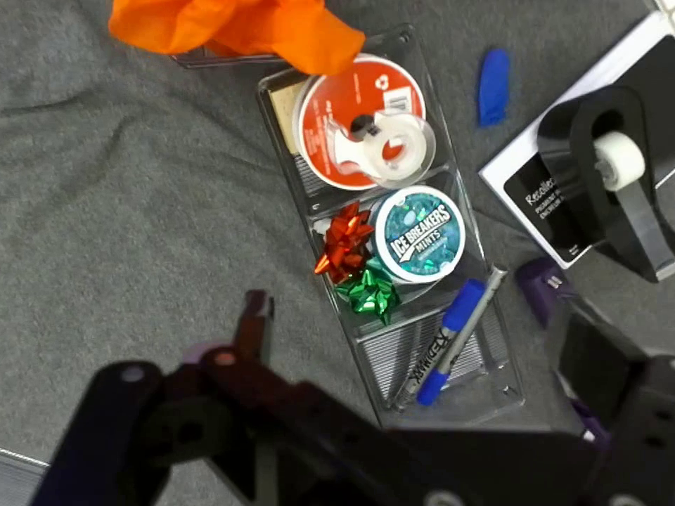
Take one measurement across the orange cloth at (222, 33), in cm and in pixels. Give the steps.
True size ≈ 16.1 cm
Edges: (109, 30), (364, 38)
Apparent size = sqrt((364 - 109)^2 + (38 - 30)^2) = 255 px
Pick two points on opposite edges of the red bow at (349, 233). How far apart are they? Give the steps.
True size ≈ 6.5 cm
Edges: (334, 282), (359, 206)
Apparent size = sqrt((359 - 334)^2 + (282 - 206)^2) = 80 px
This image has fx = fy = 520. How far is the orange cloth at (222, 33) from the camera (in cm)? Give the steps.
Depth = focal length * true size / apparent size = 520 * 16.1 / 255 = 32.8 cm
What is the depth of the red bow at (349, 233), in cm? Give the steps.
Depth = focal length * true size / apparent size = 520 * 6.5 / 80 = 42.2 cm
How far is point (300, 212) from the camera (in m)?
0.452
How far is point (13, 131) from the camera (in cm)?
41.4
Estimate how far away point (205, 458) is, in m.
0.118
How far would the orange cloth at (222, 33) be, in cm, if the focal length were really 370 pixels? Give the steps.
Depth = focal length * true size / apparent size = 370 * 16.1 / 255 = 23.4 cm
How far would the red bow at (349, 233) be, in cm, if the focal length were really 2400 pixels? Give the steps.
Depth = focal length * true size / apparent size = 2400 * 6.5 / 80 = 195.0 cm
